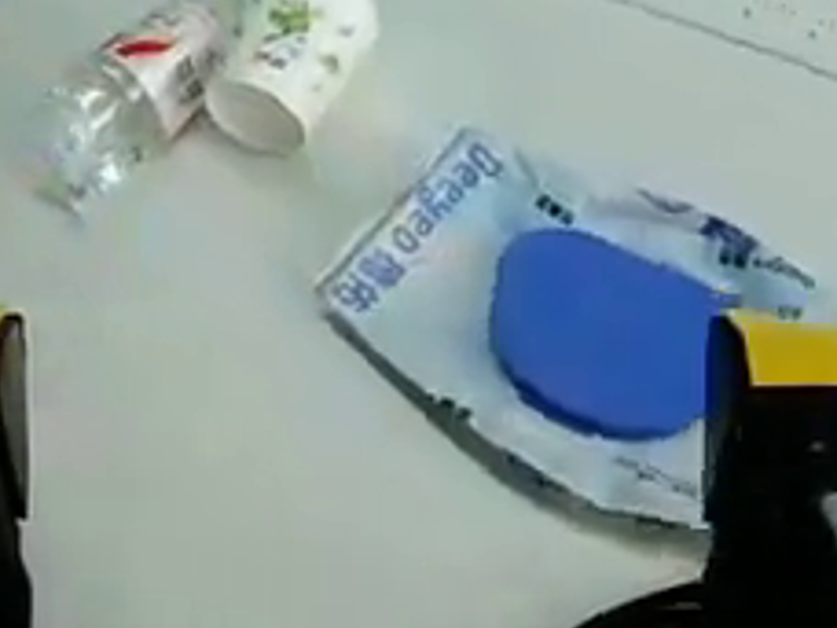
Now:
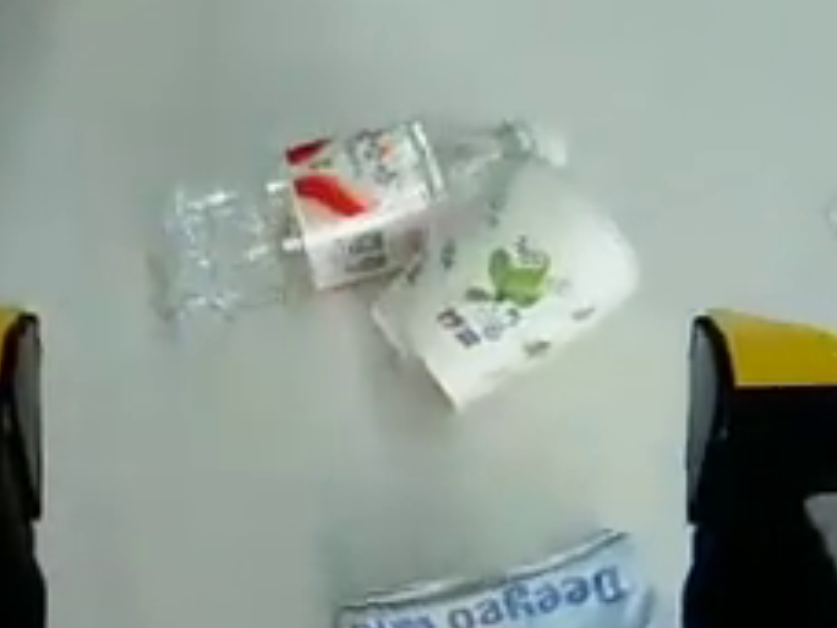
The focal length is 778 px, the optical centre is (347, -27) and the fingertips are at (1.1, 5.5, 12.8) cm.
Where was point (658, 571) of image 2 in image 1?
[509, 134]
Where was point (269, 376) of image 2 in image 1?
[164, 205]
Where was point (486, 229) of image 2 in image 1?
[253, 3]
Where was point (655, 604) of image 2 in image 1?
[527, 158]
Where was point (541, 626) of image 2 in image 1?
[463, 213]
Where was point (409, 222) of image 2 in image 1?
[203, 45]
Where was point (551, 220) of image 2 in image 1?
out of view
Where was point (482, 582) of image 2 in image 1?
[398, 198]
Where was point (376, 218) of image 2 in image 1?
[182, 48]
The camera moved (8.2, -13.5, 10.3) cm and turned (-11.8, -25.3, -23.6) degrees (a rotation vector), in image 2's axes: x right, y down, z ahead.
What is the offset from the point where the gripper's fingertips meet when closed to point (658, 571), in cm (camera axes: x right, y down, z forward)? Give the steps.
Same point in image 1: (509, 134)
Lens distortion: too large to triangulate
Depth ≈ 19.5 cm
Right of the camera ≈ 10.9 cm
Down from the camera ≈ 20.9 cm
Offset = (right, down, depth) − fingertips = (10.9, 20.9, 19.5) − (1.1, 5.5, 12.8) = (9.8, 15.4, 6.7) cm
Between the fingers? no
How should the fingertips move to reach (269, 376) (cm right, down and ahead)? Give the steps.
Same point in image 1: (164, 205)
Lens distortion: too large to triangulate
Depth ≈ 27.9 cm
Right of the camera ≈ -3.1 cm
Down from the camera ≈ 16.1 cm
Offset = (right, down, depth) − fingertips = (-3.1, 16.1, 27.9) − (1.1, 5.5, 12.8) = (-4.2, 10.6, 15.1) cm
Between the fingers? no
